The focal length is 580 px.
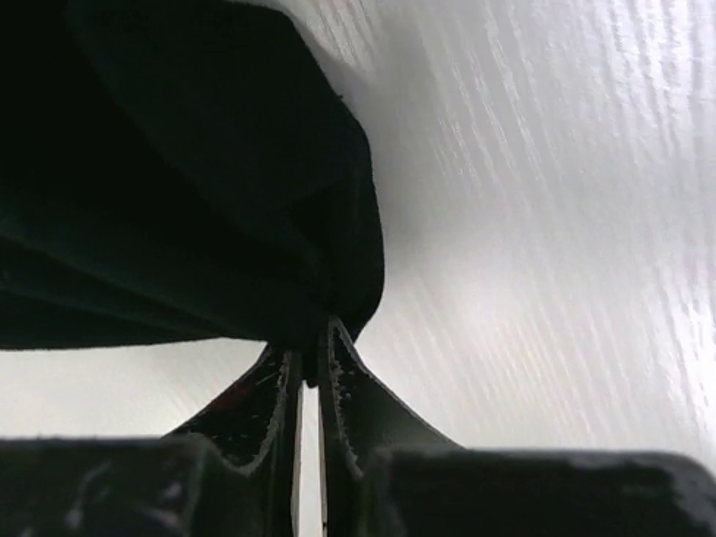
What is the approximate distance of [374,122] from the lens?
0.140 m

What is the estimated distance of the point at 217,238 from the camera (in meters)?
0.146

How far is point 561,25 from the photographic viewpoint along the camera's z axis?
4.72 inches

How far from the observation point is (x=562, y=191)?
0.142 m

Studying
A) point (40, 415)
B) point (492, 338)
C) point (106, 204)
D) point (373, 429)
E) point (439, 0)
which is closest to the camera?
point (373, 429)

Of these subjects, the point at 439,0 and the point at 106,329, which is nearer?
the point at 439,0

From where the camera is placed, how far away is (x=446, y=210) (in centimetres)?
15.1

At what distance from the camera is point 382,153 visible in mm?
144

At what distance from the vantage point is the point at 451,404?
0.192 metres

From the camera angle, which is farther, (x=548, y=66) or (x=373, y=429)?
(x=548, y=66)

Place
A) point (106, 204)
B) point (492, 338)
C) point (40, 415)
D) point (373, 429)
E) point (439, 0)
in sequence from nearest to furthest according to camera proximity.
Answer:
point (373, 429)
point (439, 0)
point (106, 204)
point (492, 338)
point (40, 415)

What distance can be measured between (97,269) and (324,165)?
0.211 ft

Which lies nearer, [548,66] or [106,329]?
[548,66]

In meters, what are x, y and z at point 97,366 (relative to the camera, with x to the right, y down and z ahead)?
(-0.100, 0.038, 0.217)

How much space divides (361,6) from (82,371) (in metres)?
0.176

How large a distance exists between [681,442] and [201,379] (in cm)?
16.0

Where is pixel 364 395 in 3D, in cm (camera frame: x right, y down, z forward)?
(0.1, 2.0, 9.3)

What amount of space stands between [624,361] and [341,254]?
0.291 feet

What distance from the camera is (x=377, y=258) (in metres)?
0.157

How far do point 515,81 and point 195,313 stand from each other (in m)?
0.097

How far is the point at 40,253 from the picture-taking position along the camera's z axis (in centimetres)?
15.3

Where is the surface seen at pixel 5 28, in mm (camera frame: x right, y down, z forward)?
(-80, -55, 124)
